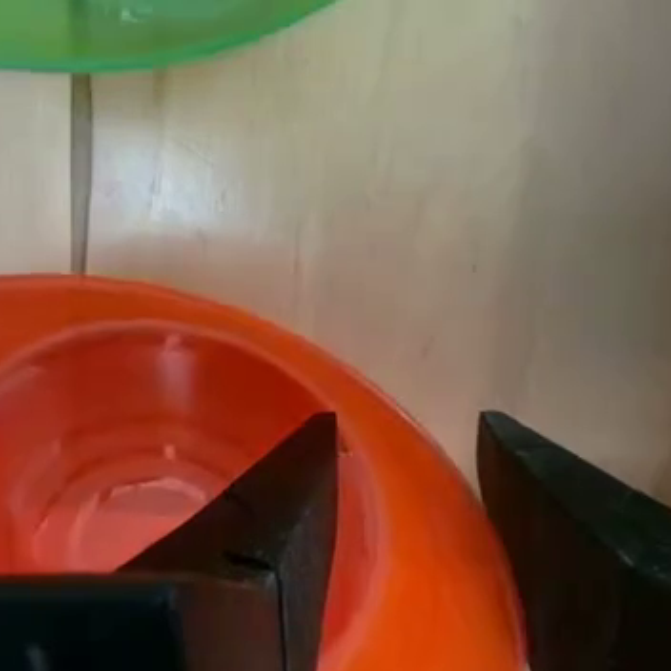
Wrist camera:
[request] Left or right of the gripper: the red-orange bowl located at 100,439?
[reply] left
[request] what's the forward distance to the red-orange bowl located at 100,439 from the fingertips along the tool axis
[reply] around 0.5 cm
